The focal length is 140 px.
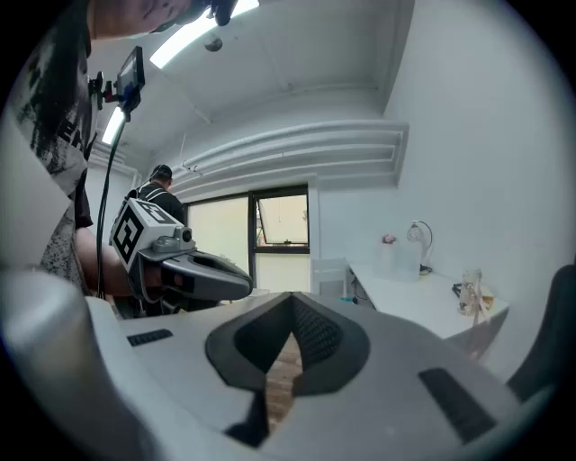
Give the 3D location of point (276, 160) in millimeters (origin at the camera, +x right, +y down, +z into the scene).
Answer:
(-171, -839, 1588)

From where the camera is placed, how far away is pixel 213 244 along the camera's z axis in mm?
2237

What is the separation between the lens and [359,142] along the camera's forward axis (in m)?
1.17

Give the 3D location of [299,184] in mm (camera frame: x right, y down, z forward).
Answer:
(117, -587, 1764)

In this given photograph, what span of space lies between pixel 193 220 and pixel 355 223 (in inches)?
113.03

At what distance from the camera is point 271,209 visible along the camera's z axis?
1966mm

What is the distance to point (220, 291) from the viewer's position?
138 millimetres

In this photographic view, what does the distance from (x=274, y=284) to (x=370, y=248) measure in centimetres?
133.2

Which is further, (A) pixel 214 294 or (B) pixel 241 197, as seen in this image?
(B) pixel 241 197

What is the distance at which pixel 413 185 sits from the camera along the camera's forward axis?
946 millimetres

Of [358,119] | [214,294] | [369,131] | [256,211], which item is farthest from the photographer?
[256,211]

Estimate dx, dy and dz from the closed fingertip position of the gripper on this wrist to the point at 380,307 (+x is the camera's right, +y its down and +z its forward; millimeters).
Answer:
(400, 296, 377)

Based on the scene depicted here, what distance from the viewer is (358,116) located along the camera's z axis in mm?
1276

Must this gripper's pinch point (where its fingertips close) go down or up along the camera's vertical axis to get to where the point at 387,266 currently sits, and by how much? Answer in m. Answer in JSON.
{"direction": "down", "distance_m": 0.243}

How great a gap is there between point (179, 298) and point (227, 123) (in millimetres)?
2597

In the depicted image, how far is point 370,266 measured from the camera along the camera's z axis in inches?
46.60

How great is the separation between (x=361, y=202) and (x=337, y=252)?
613 millimetres

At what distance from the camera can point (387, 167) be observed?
4.293 feet

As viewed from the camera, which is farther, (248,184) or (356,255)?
(248,184)

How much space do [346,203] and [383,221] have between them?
0.46 meters

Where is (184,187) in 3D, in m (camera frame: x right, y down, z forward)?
(-1.990, -0.761, 2.134)

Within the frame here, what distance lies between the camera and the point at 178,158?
77.97 inches

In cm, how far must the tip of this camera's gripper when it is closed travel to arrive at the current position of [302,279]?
176.4

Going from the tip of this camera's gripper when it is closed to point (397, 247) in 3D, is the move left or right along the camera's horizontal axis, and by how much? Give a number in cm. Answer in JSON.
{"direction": "right", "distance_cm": 83.2}

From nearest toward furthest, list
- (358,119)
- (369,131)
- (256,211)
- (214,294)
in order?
(214,294)
(369,131)
(358,119)
(256,211)

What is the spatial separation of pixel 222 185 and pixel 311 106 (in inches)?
66.18
